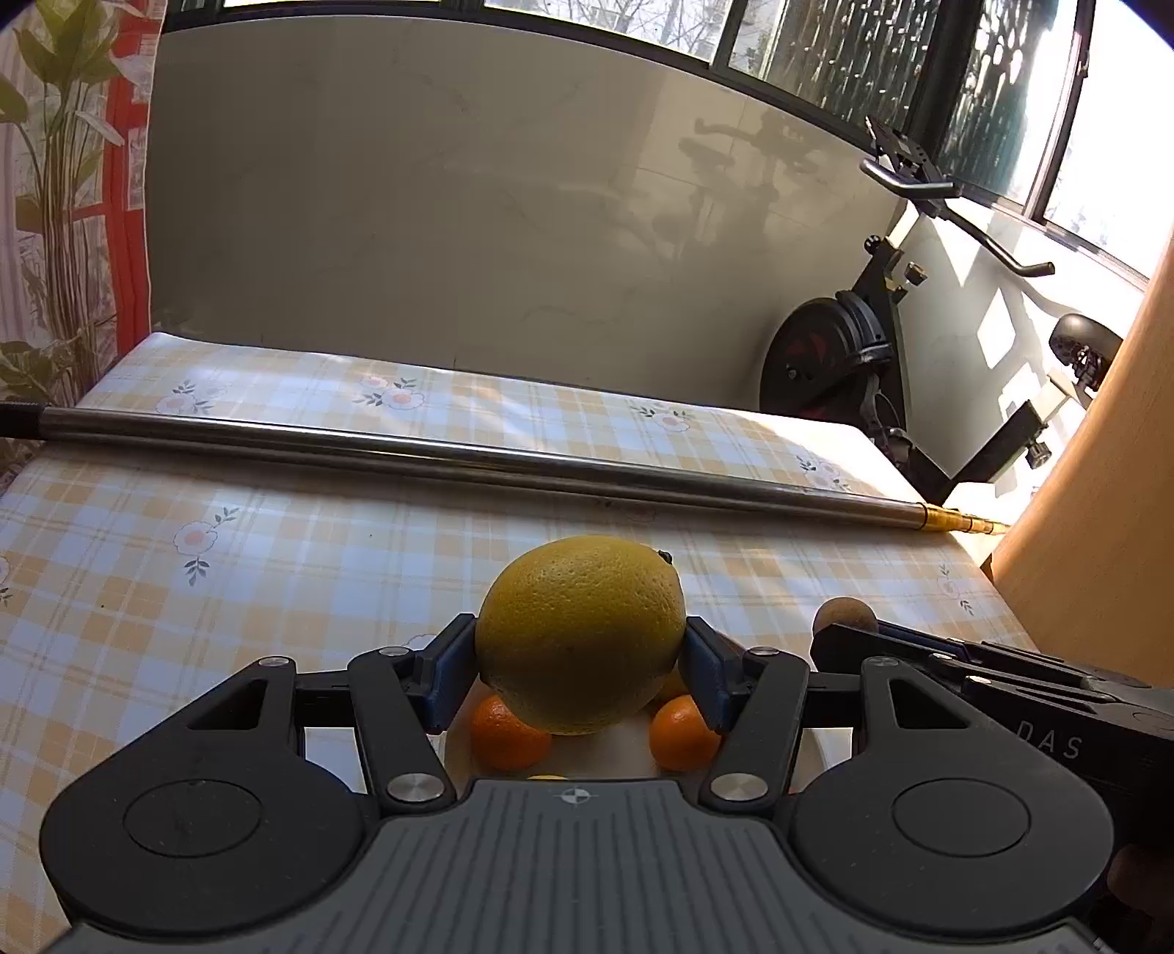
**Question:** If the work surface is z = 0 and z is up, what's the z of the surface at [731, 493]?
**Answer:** It's 21 millimetres up.

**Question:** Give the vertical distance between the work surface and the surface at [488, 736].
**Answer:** It's 21 millimetres up.

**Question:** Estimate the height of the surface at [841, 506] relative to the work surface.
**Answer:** It's 21 millimetres up.

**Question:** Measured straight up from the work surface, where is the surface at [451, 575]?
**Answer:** Its height is 0 millimetres.

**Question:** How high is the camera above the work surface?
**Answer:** The camera is at 253 millimetres.

